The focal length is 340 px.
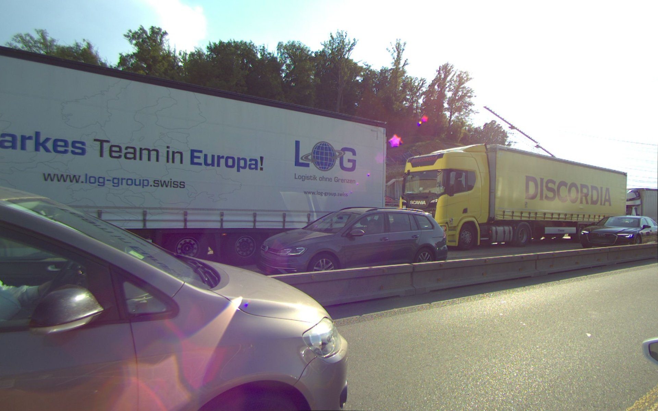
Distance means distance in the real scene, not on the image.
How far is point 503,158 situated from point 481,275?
865cm

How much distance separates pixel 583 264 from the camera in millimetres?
9394

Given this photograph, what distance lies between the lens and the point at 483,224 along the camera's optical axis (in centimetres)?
1355

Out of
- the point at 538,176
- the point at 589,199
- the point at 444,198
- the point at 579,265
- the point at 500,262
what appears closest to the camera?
the point at 500,262

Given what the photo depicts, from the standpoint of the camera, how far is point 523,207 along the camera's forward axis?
48.7ft

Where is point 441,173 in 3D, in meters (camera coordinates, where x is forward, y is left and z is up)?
(14.05, -4.56, 1.40)

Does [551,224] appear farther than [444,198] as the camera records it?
Yes

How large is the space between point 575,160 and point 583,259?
10.3m

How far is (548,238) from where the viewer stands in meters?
17.8

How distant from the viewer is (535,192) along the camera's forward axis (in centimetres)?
1527

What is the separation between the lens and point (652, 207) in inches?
977

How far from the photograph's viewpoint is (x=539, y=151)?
15.5 meters

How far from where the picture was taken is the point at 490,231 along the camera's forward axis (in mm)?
13667

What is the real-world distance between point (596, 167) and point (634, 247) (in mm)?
9047

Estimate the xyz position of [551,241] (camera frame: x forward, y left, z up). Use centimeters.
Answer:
(1648, -1075, -156)

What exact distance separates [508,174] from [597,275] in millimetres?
6855

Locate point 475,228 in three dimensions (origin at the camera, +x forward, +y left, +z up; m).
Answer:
(12.99, -5.54, -0.76)

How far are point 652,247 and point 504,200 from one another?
5220 mm

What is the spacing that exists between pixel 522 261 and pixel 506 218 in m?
7.81

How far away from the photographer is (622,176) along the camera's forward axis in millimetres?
20881

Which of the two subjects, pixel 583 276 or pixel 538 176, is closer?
pixel 583 276

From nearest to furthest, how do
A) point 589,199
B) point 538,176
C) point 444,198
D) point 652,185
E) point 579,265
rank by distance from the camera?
point 579,265, point 444,198, point 538,176, point 589,199, point 652,185

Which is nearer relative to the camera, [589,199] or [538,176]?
[538,176]
